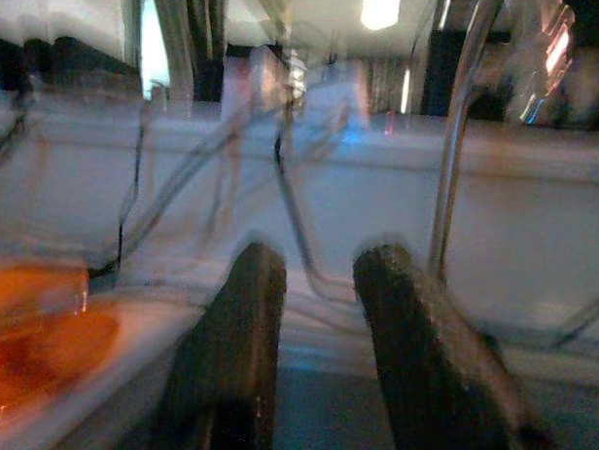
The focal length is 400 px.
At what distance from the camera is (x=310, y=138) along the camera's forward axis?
409 millimetres

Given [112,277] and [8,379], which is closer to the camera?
[8,379]

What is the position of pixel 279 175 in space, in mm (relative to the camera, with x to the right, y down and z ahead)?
(-23, -56, 445)

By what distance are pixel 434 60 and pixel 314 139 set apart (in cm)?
19.9

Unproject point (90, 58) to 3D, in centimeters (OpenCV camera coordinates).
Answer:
(-29.5, -23.5, 54.3)

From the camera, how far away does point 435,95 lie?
1.566 ft

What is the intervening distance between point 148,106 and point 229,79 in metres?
0.104

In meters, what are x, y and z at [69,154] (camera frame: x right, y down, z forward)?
(-0.293, -0.090, 0.491)

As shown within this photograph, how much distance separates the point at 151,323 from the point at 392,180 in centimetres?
30.2

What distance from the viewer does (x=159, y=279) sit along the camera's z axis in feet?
1.613

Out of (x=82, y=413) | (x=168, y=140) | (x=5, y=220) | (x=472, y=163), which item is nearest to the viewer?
(x=82, y=413)

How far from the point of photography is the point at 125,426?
28.0cm

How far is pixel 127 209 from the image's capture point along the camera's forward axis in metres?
0.478

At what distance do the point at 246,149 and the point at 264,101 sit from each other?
57mm

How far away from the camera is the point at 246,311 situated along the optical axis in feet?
0.235

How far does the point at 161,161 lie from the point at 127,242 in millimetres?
108

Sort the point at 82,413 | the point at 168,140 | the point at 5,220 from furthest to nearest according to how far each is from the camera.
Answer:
the point at 5,220 > the point at 168,140 > the point at 82,413

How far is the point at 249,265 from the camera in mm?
89

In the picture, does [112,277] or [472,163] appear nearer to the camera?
[472,163]

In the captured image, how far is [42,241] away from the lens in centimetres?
50.6

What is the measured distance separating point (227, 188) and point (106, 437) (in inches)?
10.75

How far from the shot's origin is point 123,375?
33.1cm

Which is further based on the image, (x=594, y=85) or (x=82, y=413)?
(x=594, y=85)
